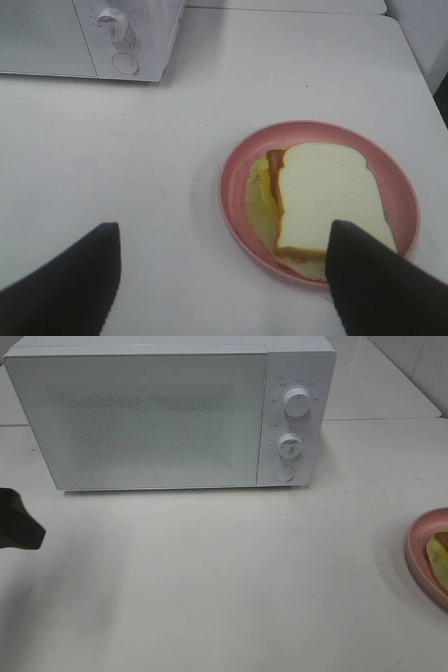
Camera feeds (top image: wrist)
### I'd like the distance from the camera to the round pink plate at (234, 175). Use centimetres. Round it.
42cm.

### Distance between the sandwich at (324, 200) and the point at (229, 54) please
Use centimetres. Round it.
I get 33cm.

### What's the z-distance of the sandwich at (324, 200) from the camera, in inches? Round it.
Approximately 14in.

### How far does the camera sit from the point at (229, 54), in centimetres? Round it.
Around 59cm.

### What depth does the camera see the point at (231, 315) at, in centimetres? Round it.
34cm.

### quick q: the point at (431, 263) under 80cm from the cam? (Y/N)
Y.

